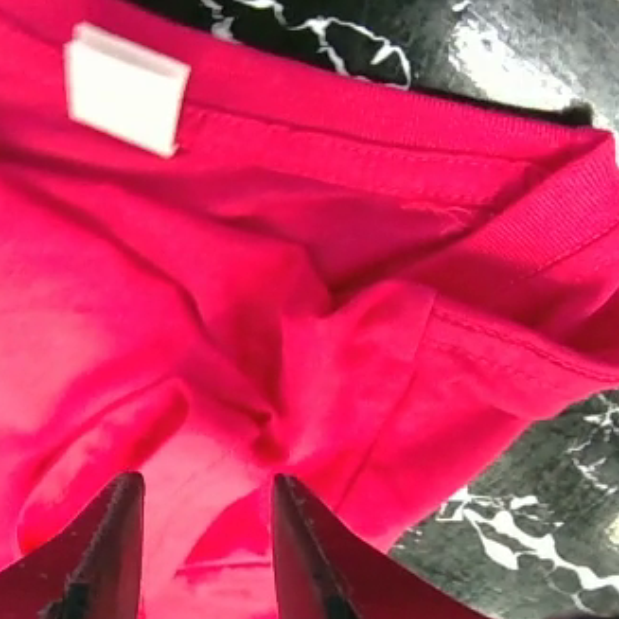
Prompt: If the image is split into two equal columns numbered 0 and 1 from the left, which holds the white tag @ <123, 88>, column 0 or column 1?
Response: column 0

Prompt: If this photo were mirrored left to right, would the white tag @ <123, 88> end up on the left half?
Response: no

